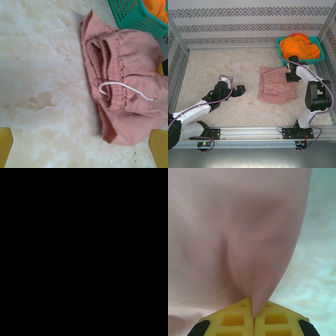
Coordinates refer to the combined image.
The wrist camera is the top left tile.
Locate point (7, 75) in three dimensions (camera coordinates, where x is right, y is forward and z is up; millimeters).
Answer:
(-110, 193, 12)

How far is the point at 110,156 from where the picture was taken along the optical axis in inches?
10.55

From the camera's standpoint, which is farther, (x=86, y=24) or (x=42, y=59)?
(x=86, y=24)

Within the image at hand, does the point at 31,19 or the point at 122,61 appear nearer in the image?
the point at 31,19

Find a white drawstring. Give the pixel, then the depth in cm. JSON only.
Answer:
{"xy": [134, 90], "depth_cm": 30.6}

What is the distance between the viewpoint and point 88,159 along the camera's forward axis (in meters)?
0.234

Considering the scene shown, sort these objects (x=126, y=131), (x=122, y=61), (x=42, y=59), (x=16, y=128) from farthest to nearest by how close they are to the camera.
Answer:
1. (x=122, y=61)
2. (x=126, y=131)
3. (x=42, y=59)
4. (x=16, y=128)

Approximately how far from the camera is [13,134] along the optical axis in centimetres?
17.4

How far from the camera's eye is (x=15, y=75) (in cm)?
20.1

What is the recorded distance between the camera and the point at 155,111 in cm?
32.0

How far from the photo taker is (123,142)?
25.9cm

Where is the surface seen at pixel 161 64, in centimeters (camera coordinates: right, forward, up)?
(21.2, 38.2, 5.3)

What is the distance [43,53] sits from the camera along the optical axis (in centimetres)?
24.6

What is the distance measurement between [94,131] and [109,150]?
5.3cm

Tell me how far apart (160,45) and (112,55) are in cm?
52.6

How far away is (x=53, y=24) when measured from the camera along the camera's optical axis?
28.6 centimetres

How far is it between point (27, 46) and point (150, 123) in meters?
0.311

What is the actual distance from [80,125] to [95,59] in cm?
14.7
